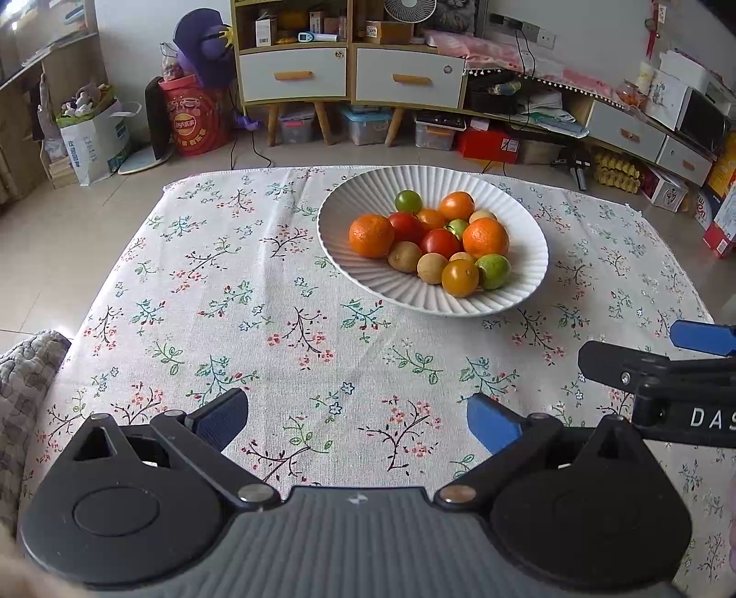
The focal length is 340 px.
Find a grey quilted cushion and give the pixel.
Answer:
(28, 382)

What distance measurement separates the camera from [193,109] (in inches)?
39.45

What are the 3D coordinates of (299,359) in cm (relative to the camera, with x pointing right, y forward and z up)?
(-4.3, 25.1, -3.3)

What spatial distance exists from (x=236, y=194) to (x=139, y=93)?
1355 millimetres

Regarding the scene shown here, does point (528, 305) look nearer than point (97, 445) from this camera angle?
No

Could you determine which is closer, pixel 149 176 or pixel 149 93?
pixel 149 93

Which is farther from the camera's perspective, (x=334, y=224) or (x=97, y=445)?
(x=334, y=224)

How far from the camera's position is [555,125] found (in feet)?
3.154

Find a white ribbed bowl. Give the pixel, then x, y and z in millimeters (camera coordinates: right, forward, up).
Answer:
[529, 258], at (151, 271, 50)

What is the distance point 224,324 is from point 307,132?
1103 mm

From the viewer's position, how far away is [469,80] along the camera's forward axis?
91.1cm

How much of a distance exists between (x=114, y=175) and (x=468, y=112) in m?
1.453

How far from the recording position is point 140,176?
3.569ft

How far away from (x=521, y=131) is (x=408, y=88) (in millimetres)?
459

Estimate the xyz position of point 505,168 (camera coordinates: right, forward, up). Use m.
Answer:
(0.555, 1.116, 0.550)

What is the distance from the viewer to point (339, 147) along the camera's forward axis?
115.1cm

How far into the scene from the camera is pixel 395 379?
24.2cm

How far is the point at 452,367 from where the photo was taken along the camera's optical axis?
0.814ft

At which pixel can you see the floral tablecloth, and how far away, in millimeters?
[276,322], 271 millimeters

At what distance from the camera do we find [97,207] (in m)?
0.985
